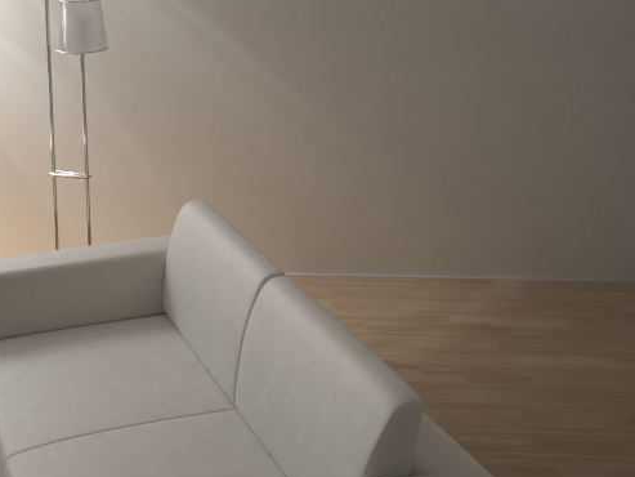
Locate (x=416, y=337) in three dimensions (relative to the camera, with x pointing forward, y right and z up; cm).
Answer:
(454, 37, -36)

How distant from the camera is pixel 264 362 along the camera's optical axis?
2.92 meters

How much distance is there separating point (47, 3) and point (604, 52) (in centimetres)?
230

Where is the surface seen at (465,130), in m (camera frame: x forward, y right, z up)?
(4.90, 0.63, 0.46)

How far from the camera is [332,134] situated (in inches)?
194

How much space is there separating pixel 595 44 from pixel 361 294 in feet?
4.68

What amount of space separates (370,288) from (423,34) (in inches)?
43.2

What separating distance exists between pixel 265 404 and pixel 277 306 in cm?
23

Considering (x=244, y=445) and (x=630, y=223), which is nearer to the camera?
(x=244, y=445)

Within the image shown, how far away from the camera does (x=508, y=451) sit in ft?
12.3

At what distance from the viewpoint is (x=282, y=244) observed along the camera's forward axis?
509 cm

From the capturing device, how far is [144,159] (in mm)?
4983

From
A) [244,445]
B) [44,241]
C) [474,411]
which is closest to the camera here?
[244,445]

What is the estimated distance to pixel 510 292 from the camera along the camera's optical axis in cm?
497

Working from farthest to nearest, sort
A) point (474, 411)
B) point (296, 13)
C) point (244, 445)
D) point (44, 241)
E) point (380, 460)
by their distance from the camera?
1. point (44, 241)
2. point (296, 13)
3. point (474, 411)
4. point (244, 445)
5. point (380, 460)

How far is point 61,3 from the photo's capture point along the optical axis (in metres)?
4.14

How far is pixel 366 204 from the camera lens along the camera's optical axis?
5.02 meters

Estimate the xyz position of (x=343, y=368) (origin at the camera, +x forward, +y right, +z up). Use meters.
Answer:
(2.60, 0.05, -0.27)

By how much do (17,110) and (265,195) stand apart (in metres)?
1.16

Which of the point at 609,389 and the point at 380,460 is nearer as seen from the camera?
the point at 380,460

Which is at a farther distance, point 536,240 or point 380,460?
point 536,240

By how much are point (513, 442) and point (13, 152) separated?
8.11 ft

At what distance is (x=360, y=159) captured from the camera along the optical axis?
16.3ft
